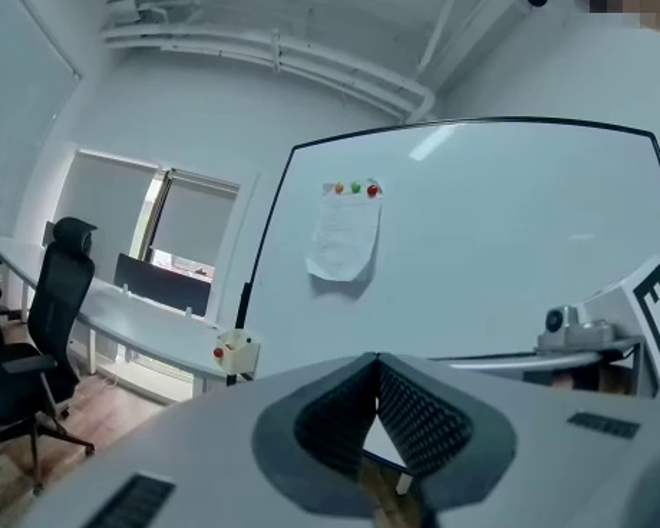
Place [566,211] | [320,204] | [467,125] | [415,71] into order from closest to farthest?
[566,211] < [467,125] < [320,204] < [415,71]

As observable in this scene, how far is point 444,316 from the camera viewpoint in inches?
15.51

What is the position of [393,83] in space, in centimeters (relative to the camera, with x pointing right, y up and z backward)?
(43.9, 140.2, -130.6)

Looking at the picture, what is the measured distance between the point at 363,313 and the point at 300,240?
1.008ft

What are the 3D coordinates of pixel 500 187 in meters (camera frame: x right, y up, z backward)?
(0.360, 0.163, -0.356)

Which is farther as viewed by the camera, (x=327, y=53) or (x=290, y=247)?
(x=327, y=53)

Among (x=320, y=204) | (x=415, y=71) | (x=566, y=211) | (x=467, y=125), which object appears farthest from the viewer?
(x=415, y=71)

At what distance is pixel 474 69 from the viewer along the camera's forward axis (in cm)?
122.8

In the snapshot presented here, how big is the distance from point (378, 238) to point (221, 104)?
77.72 inches

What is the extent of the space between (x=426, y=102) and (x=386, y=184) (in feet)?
4.770

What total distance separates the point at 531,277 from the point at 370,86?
5.994 ft

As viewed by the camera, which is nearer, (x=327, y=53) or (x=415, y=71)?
(x=327, y=53)

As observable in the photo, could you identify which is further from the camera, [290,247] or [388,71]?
[388,71]

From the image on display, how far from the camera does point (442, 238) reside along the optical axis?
420 mm

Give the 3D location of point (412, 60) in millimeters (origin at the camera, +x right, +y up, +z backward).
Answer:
(662, 1844, -1382)

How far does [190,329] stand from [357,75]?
83.92 inches

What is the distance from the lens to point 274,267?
72.4 cm

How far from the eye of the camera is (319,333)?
57.3cm

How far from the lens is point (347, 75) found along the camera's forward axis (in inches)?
53.89

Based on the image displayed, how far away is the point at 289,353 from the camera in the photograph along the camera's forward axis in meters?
0.626

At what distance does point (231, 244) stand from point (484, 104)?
2.173 m

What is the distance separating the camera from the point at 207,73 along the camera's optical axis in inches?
59.69

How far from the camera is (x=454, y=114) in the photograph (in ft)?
4.846
